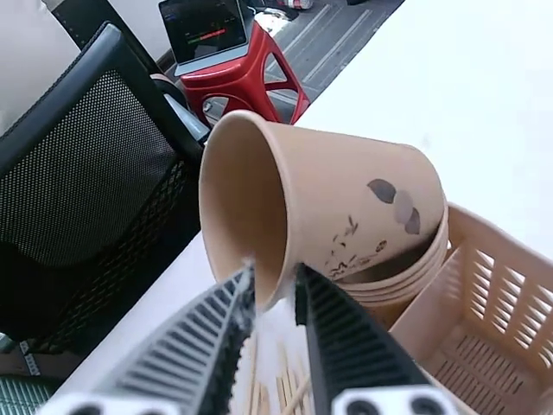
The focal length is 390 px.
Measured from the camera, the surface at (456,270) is 22.4 cm away.
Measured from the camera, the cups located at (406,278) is 18.2 cm away.
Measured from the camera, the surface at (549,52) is 37.0 cm away.
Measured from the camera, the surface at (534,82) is 36.1 cm away.
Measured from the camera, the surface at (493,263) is 20.8 cm away.
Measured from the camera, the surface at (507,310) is 23.5 cm away.
